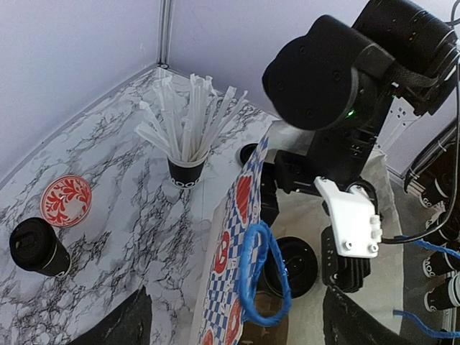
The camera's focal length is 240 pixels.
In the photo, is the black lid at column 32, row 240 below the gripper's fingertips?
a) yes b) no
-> b) no
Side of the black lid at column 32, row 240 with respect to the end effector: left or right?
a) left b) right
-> a) left
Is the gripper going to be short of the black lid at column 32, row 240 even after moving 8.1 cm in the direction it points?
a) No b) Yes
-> b) Yes
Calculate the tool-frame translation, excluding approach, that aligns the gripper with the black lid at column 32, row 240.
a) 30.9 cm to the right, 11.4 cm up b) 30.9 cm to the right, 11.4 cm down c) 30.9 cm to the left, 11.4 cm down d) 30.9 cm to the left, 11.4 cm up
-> c) 30.9 cm to the left, 11.4 cm down
